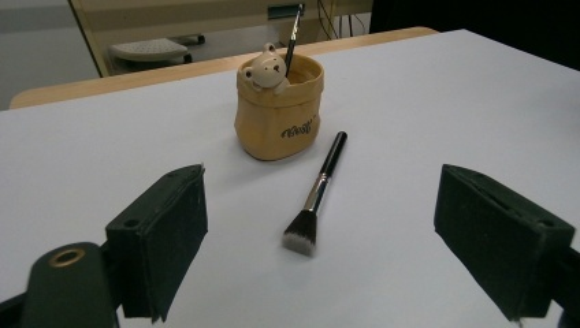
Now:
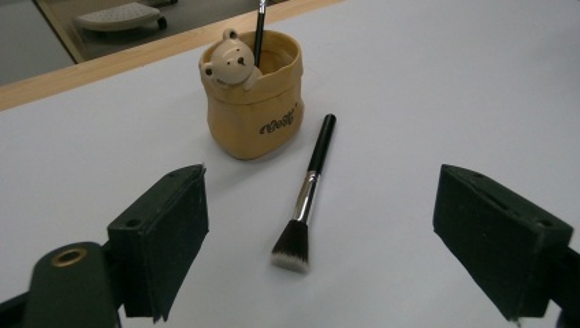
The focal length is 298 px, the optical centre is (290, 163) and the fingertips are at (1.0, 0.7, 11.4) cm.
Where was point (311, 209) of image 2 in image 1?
[320, 205]
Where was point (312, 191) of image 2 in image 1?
[323, 190]
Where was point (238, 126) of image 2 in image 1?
[263, 127]
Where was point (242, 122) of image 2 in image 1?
[268, 124]
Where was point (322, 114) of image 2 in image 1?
[335, 131]
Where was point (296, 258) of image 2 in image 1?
[305, 239]
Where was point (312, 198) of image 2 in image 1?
[322, 196]
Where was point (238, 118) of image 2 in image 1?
[265, 119]
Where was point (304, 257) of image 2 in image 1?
[312, 240]
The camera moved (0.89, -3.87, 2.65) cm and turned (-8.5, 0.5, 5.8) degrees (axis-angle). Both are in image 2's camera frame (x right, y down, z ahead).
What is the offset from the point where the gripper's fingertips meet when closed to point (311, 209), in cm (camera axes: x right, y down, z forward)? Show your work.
Match in image 1: (320, 205)
Lens distortion: small
Without the rotation = (320, 205) rotated by (8.5, -0.5, -5.8) degrees = (319, 157)
Disparity in y = 157 - 209 = -52 px
Pixels from centre = 157 - 163 = -6 px
Depth = (focal length · move down - pixels from centre · move ahead) / disparity = (298 · (-3.87) - (-6) · 2.65) / (-52) = (-1153.26 - (-15.9)) / (-52) = -1137.36 / (-52) = 21.9 cm
Right of the camera = (x - centre x) · depth / focal length = (311 - 290) · 21.9 / 298 = 1.5 cm
Down from the camera = (y - centre y) · depth / focal length = (209 - 163) · 21.9 / 298 = 3.4 cm
From the fingertips = (right, down, depth) - fingertips = (1.5, 3.4, 21.9) - (1.0, 0.7, 11.4) = (0.5, 2.7, 10.5) cm
If I closed now, would that point be between the fingertips? no
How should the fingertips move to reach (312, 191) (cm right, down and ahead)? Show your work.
Match in image 1: (323, 190)
Lens distortion: small
Without the rotation = (323, 190) rotated by (8.5, -0.5, -5.8) degrees = (321, 142)
Disparity in y = 142 - 191 = -49 px
Pixels from centre = 142 - 163 = -21 px
Depth = (focal length · move down - pixels from centre · move ahead) / disparity = (298 · (-3.87) - (-21) · 2.65) / (-49) = (-1153.26 - (-55.65)) / (-49) = -1097.61 / (-49) = 22.4 cm
Right of the camera = (x - centre x) · depth / focal length = (312 - 290) · 22.4 / 298 = 1.7 cm
Down from the camera = (y - centre y) · depth / focal length = (191 - 163) · 22.4 / 298 = 2.1 cm
From the fingertips = (right, down, depth) - fingertips = (1.7, 2.1, 22.4) - (1.0, 0.7, 11.4) = (0.7, 1.4, 11.0) cm
If I closed now, would that point be between the fingertips? no
